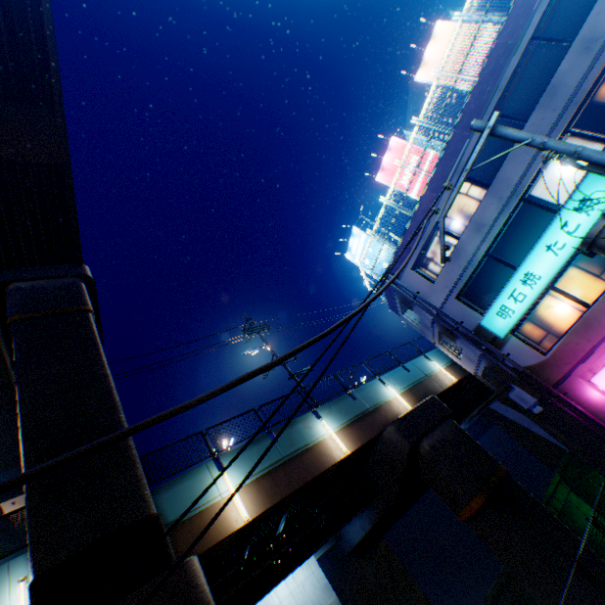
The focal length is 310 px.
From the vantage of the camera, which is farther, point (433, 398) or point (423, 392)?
point (423, 392)

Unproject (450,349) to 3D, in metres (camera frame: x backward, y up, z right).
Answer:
(-19.75, -2.93, 9.28)

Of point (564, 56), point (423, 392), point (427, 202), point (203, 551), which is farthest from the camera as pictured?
point (423, 392)

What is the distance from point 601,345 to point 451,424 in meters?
7.13

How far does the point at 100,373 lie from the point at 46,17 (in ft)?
47.2

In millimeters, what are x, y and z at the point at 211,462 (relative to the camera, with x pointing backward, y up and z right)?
(-12023, -6150, -3487)

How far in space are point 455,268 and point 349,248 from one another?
29.1 ft

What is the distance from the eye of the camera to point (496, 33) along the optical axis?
44.9 feet

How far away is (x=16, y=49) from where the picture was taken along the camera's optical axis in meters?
12.5

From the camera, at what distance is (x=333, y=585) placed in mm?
18960

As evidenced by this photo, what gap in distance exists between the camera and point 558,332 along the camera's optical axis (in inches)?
556

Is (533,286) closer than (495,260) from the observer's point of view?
Yes

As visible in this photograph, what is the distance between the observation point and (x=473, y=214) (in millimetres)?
15423

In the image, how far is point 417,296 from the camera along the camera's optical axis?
710 inches

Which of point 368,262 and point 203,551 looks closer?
point 203,551

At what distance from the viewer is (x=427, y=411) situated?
16.2m

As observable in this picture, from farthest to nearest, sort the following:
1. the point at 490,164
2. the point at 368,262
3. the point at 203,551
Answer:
the point at 368,262 > the point at 490,164 > the point at 203,551

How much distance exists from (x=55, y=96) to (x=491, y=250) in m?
21.4

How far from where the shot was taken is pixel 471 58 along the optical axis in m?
16.0

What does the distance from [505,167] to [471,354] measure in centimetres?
936

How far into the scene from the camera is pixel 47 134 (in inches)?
559

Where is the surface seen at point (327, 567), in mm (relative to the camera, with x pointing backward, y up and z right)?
(-19642, -16522, 1537)

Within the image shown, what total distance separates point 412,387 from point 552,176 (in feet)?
40.6
